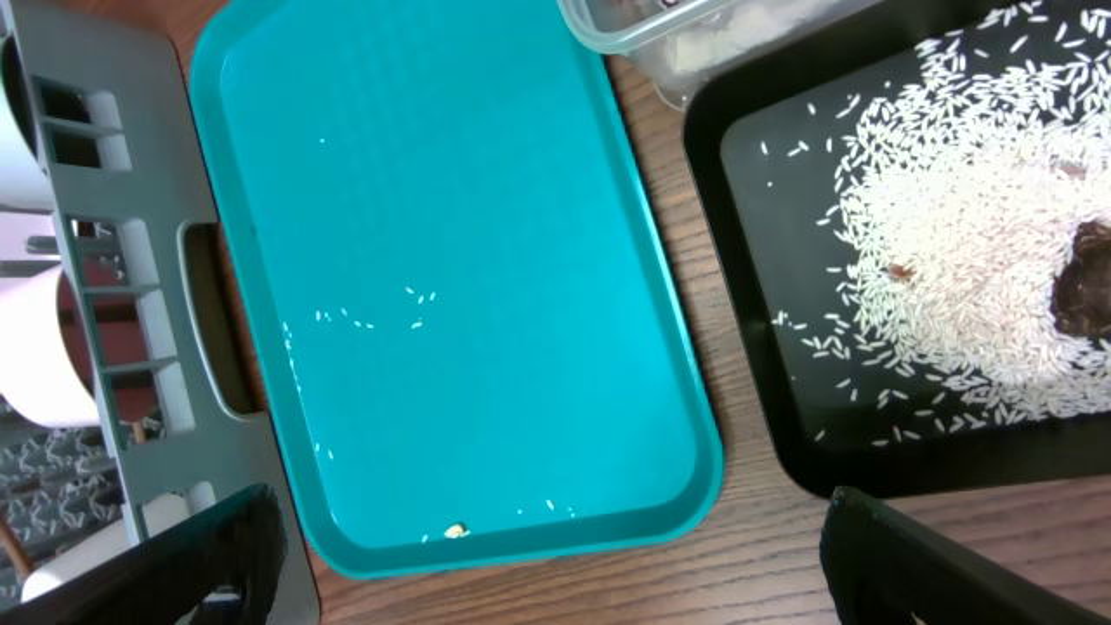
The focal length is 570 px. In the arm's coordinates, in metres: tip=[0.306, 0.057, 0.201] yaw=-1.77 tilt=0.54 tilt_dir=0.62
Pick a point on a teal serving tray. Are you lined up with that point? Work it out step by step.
Teal serving tray: pixel (492, 414)
Going straight down, the gripper lands at: (718, 351)
Gap right in the picture ≈ -0.130 m
Gap up in the picture ≈ -0.047 m
Picture right, in the arm's axes = (cos(yaw), sin(yaw)) = (cos(-1.77), sin(-1.77)) = (-0.198, -0.980)
Picture up, in the arm's axes = (-sin(yaw), cos(yaw)) = (0.980, -0.198)
Move = gap right * picture right + gap up * picture up = -0.130 * (-0.198, -0.980) + (-0.047) * (0.980, -0.198) = (-0.020, 0.137) m
Target = tip + move = (0.306, 0.057) + (-0.020, 0.137) = (0.286, 0.194) m
Distance to move = sqrt((-0.020)^2 + 0.137^2) = 0.138 m
Lined up (within 0.02 m)? 0.138 >= 0.02, so no
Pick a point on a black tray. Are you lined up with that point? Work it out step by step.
Black tray: pixel (1051, 450)
Going straight down, the gripper lands at: (718, 351)
Gap right in the picture ≈ 0.132 m
Gap up in the picture ≈ -0.031 m
Picture right, in the arm's axes = (cos(yaw), sin(yaw)) = (cos(-1.77), sin(-1.77)) = (-0.198, -0.980)
Picture up, in the arm's axes = (-sin(yaw), cos(yaw)) = (0.980, -0.198)
Move = gap right * picture right + gap up * picture up = 0.132 * (-0.198, -0.980) + (-0.031) * (0.980, -0.198) = (-0.057, -0.123) m
Target = tip + move = (0.306, 0.057) + (-0.057, -0.123) = (0.249, -0.066) m
Distance to move = sqrt((-0.057)^2 + (-0.123)^2) = 0.136 m
Lined up (within 0.02 m)? 0.136 >= 0.02, so no
